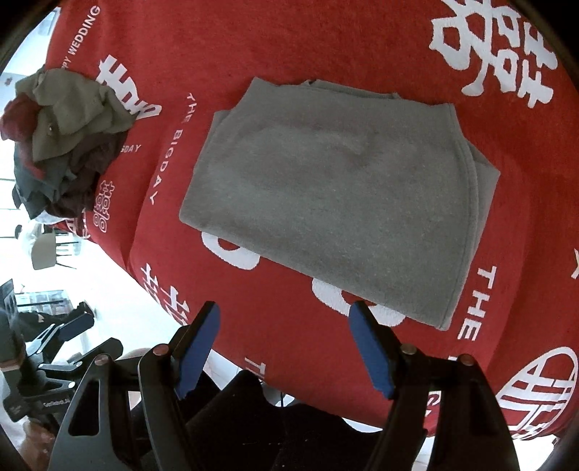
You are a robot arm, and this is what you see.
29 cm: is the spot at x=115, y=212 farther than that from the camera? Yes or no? Yes.
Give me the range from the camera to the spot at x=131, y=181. Approx. 50.7 cm.
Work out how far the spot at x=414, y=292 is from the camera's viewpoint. Approx. 21.9 cm.
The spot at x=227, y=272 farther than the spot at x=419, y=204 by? Approx. 10.4 cm.
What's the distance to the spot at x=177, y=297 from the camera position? Approx. 38.6 cm.
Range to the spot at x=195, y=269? Approx. 35.9 cm.
